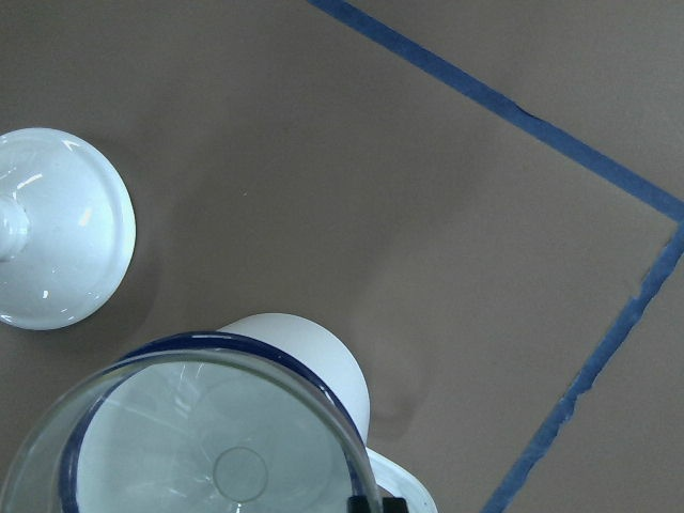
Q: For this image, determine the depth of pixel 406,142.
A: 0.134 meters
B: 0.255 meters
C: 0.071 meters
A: B: 0.255 meters
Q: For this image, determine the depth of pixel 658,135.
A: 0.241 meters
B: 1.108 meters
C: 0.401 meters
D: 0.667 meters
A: A: 0.241 meters
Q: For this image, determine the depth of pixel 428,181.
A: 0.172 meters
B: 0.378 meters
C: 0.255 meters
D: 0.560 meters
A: C: 0.255 meters
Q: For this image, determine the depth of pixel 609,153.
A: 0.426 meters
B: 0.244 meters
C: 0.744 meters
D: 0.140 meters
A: B: 0.244 meters
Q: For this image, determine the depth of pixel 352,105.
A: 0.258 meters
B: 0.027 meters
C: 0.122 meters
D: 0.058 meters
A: A: 0.258 meters
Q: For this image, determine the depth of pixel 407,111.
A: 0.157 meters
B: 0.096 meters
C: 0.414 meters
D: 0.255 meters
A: D: 0.255 meters
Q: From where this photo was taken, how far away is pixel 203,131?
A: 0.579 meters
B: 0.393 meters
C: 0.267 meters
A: C: 0.267 meters
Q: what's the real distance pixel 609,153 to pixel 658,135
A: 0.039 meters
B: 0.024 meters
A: B: 0.024 meters
